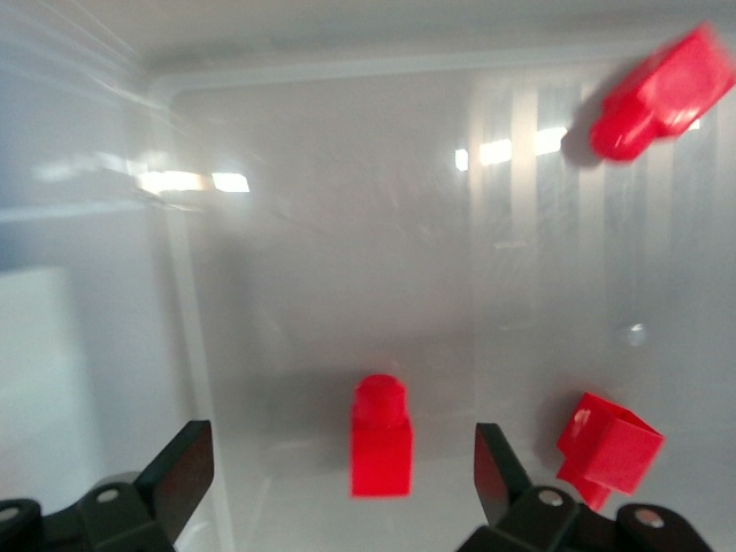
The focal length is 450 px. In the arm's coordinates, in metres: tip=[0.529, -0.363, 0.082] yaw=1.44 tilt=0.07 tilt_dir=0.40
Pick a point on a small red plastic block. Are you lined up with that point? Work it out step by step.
Small red plastic block: at (381, 436)
Where the gripper would land: (347, 370)
Gap right in the image ≈ 0.016 m
Gap up in the image ≈ -0.024 m
Image right, in the arm's axes = (cos(yaw), sin(yaw)) = (cos(1.44), sin(1.44)) = (0.130, 0.991)
Image up, in the arm's axes = (-sin(yaw), cos(yaw)) = (-0.991, 0.130)
Move = gap right × image right + gap up × image up = 0.016 × (0.130, 0.991) + (-0.024) × (-0.991, 0.130) = (0.026, 0.013) m
New position = tip + move = (0.529, -0.363) + (0.026, 0.013) = (0.555, -0.350) m
Length of the move = √(0.026² + 0.013²) = 0.029 m
Lined up (within 0.02 m)? 0.029 ≥ 0.02, so no
